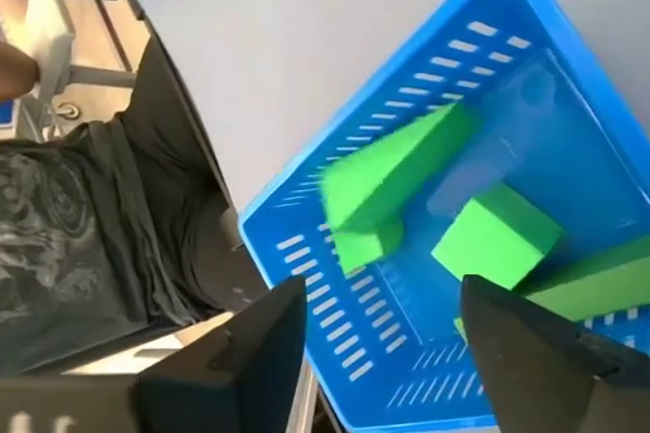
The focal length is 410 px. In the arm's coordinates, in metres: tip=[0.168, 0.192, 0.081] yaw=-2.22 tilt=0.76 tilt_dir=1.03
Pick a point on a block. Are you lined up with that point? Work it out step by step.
Block: at (500, 237)
Where the gripper would land if it went straight down: (469, 231)
Error right in the image ≈ 0.011 m
Error up in the image ≈ 0.001 m
Image right, in the arm's axes = (cos(yaw), sin(yaw)) = (cos(-2.22), sin(-2.22)) = (-0.605, -0.797)
Image up, in the arm's axes = (-sin(yaw), cos(yaw)) = (0.797, -0.605)
Move = error right × image right + error up × image up = 0.011 × (-0.605, -0.797) + 0.001 × (0.797, -0.605) = (-0.006, -0.009) m
New position = tip + move = (0.168, 0.192) + (-0.006, -0.009) = (0.162, 0.183) m
Length of the move = √((-0.006)² + (-0.009)²) = 0.011 m
Lined up (within 0.02 m)? 0.011 < 0.02, so yes
